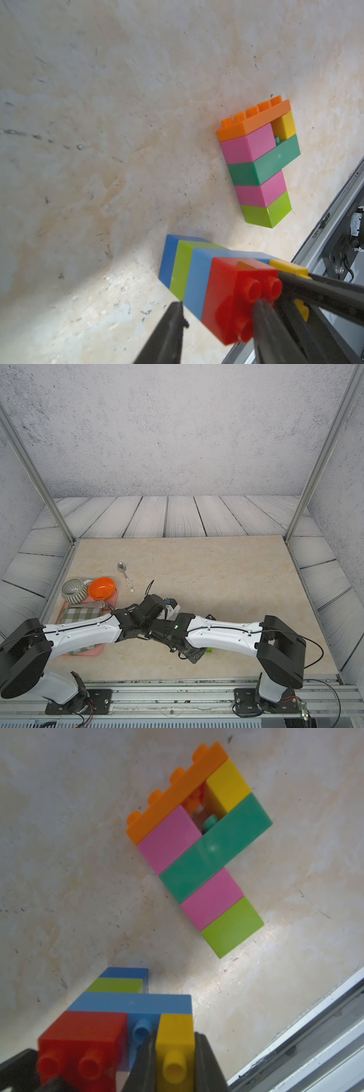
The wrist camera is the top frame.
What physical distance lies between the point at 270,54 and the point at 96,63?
159 mm

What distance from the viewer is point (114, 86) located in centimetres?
13.0

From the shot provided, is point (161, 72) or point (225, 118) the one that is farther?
point (225, 118)

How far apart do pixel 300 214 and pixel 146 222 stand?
0.19m

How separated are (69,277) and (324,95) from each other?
315mm

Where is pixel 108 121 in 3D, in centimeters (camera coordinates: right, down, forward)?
(-4.1, -3.3, 12.9)

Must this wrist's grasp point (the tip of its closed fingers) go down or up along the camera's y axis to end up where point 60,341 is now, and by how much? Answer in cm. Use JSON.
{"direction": "down", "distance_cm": 2.7}

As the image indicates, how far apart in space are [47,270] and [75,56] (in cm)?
10.7

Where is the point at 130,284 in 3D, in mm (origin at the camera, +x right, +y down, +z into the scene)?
(-32, 63, 136)

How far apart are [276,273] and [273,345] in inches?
1.33

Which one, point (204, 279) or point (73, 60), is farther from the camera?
point (73, 60)

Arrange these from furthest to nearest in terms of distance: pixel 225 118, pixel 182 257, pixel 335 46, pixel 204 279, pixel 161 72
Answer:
1. pixel 335 46
2. pixel 225 118
3. pixel 161 72
4. pixel 182 257
5. pixel 204 279

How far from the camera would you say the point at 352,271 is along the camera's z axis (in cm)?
29.1

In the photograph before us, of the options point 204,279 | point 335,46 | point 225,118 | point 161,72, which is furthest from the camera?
point 335,46

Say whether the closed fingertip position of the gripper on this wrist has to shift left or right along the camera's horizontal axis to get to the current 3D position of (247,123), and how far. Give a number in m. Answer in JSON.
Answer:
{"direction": "right", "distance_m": 0.032}

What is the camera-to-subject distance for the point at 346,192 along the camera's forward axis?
0.28 m

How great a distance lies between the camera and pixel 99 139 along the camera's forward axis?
127 millimetres

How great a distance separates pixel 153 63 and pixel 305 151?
7.51 inches

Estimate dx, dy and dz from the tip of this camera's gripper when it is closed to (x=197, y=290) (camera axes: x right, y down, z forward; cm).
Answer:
(-0.6, -0.4, 1.0)

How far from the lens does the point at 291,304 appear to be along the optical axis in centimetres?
9.8

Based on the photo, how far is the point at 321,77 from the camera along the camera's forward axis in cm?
23.9

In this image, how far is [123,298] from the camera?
0.13 metres

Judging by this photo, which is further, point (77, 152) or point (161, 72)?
point (161, 72)

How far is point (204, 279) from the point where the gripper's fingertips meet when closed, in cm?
1.3

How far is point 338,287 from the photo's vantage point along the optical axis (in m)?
0.09

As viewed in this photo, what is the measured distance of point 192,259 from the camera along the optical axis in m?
0.11

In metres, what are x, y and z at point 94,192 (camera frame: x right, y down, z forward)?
(-0.049, 0.006, 0.126)
